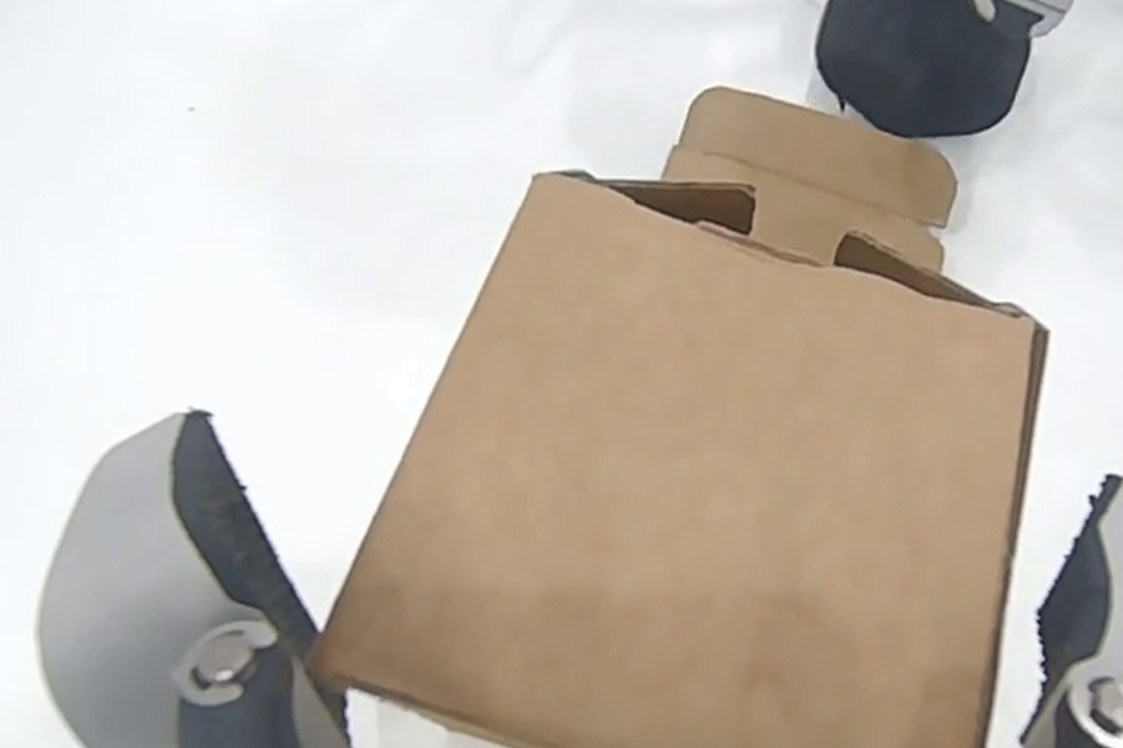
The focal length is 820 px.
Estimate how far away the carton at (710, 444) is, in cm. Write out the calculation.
Actual size ≈ 8.3 cm
Edges: (448, 359), (1011, 542)
Size in pixels = √((1011 − 448)² + (542 − 359)²) = 592 px
Distance from the camera = focal length × actual size / size in pixels = 820 × 8.3 / 592 = 11.5 cm
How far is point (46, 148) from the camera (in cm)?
22.0
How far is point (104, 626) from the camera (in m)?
0.080
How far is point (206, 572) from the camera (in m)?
0.084
